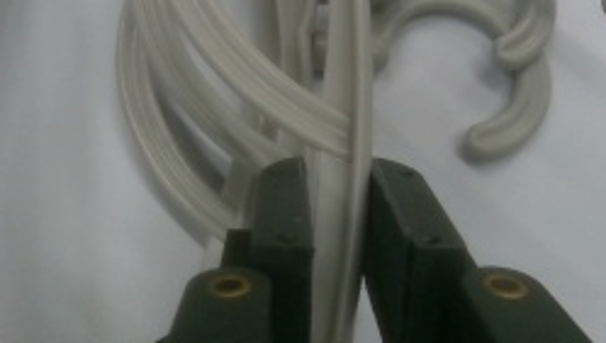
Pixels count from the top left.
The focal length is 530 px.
Operator: Guess how far the hooks seen at (514, 32) is from the lens. [centimeters] Number only.
Robot: 17.0
Operator: Tell me if point (349, 62) is nearer to the camera than 6 cm. Return a boolean.
Robot: False
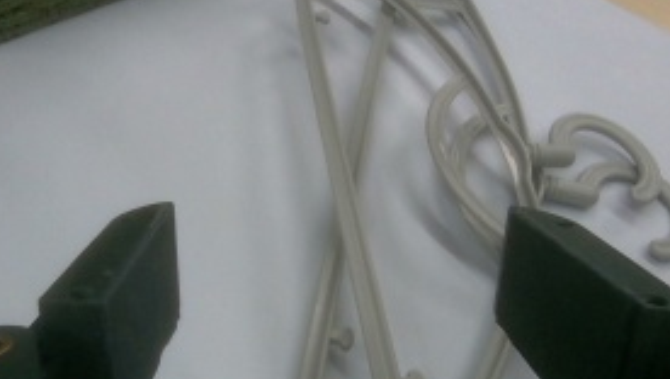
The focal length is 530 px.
Operator: Guess how far point (617, 35) is from the lens. [centimeters] Number only.
Robot: 39.9
Operator: Tell me if point (365, 363) is nearer to the camera than 18 cm. Return a boolean.
Robot: False
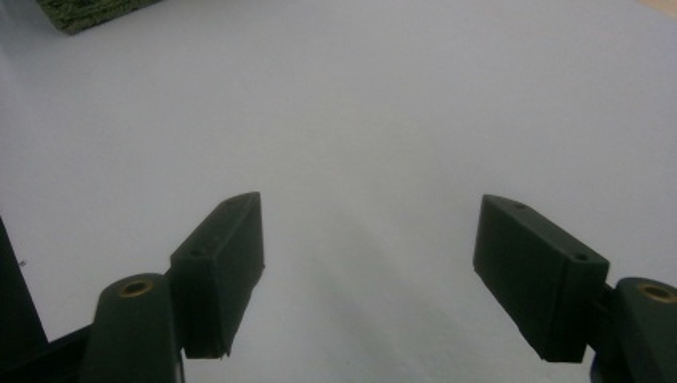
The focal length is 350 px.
Operator: Guess how far point (340, 288) is from the lens. [centimeters] Number only.
Robot: 17.8
Operator: Tell me if point (401, 32) is nearer to the camera than 68 cm. Return a boolean.
Robot: True
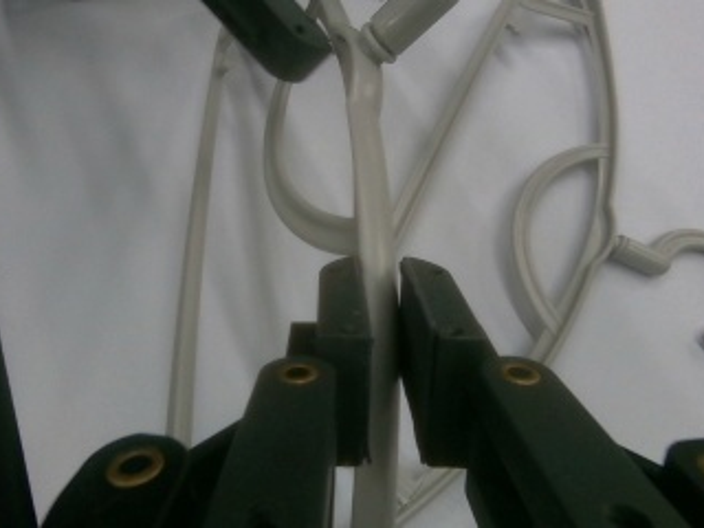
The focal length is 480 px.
Operator: Guess how far point (214, 375) is from the lens. [centimeters] Number only.
Robot: 21.4
Operator: Tell me if point (617, 238) is nearer to the camera than 30 cm. Return a boolean.
Robot: True
